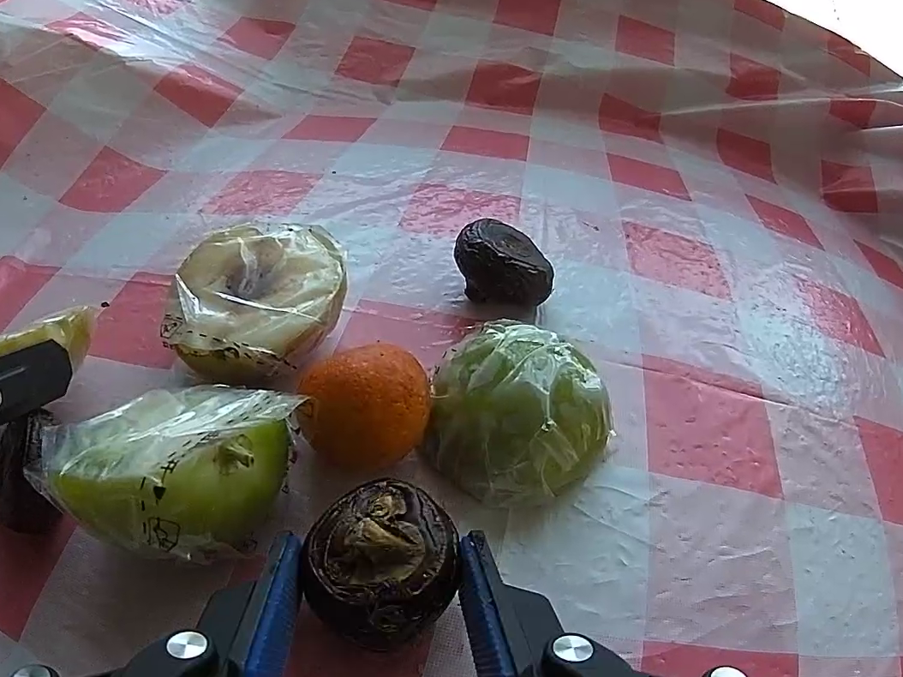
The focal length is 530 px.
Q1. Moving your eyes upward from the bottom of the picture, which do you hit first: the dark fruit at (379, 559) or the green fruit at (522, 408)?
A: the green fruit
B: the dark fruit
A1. B

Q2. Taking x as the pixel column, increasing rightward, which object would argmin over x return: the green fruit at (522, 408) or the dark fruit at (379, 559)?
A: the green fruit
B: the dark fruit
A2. B

